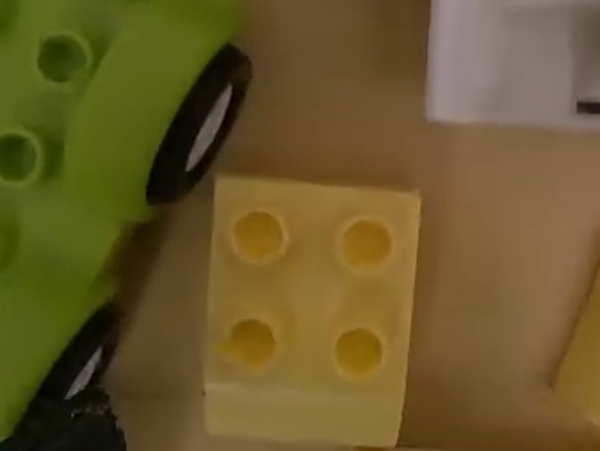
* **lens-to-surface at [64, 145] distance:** 107 mm
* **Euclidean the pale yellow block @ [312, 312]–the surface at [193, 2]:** 50 mm
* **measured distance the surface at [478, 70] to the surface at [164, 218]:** 65 mm
